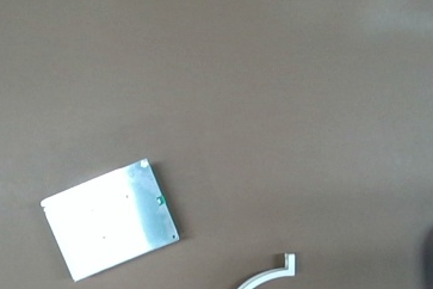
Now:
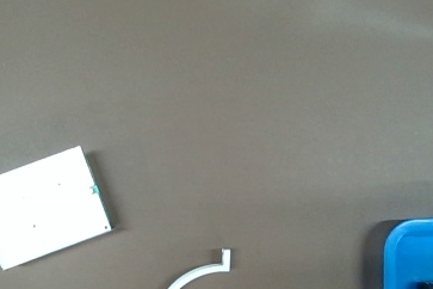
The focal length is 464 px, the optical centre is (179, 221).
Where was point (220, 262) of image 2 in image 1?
[283, 266]
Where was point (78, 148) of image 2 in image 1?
[145, 160]
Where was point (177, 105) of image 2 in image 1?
[236, 114]
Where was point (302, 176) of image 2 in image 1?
[362, 179]
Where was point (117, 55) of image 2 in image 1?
[176, 68]
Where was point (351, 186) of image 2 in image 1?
[411, 187]
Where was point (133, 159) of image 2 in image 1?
[195, 168]
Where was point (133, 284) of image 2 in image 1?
out of view
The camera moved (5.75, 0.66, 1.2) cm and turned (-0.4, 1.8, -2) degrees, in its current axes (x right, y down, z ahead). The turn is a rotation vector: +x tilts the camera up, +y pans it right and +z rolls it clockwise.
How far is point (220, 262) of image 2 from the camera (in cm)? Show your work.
In image 1: (283, 266)
Lens distortion: small
With the camera's turn undone = (283, 266) rotated by (0.4, -1.8, 2) degrees = (266, 266)
Disparity in x = 266 - 220 = 46 px
Pixels from centre = 266 - 179 = 87 px
Depth = (focal length · move right - pixels from centre · move ahead) / disparity = (464 · 5.75 - 87 · 1.2) / 46 = (2668 - 104.4) / 46 = 2563.6 / 46 = 55.7 cm
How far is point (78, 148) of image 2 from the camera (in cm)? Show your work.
In image 1: (145, 160)
Lens distortion: small
With the camera's turn undone = (145, 160) rotated by (0.4, -1.8, 2) degrees = (132, 155)
Disparity in x = 132 - 78 = 54 px
Pixels from centre = 132 - 179 = -47 px
Depth = (focal length · move right - pixels from centre · move ahead) / disparity = (464 · 5.75 - (-47) · 1.2) / 54 = (2668 - (-56.4)) / 54 = 2724.4 / 54 = 50.5 cm
